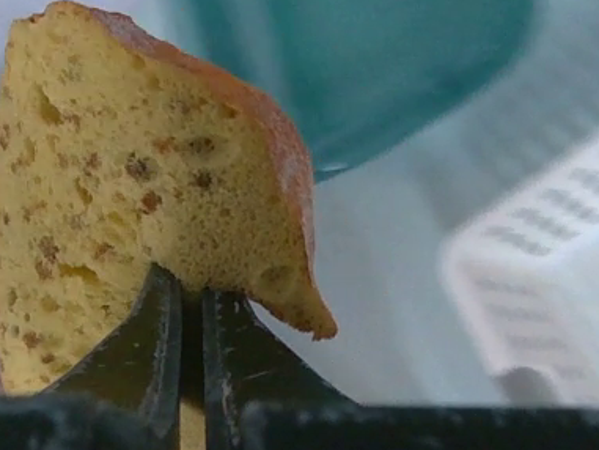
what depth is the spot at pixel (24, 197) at Roughly 13.8 cm
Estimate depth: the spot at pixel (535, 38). Roughly 41.5 cm
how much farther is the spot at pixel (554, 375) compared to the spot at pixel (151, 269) Roughly 19.8 cm
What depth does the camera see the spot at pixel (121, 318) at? Roughly 13.3 cm
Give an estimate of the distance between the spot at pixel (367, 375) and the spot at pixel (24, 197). Roughly 33.8 cm
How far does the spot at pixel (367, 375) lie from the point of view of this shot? Roughly 44.5 cm
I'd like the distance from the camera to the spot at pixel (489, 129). Roughly 42.2 cm
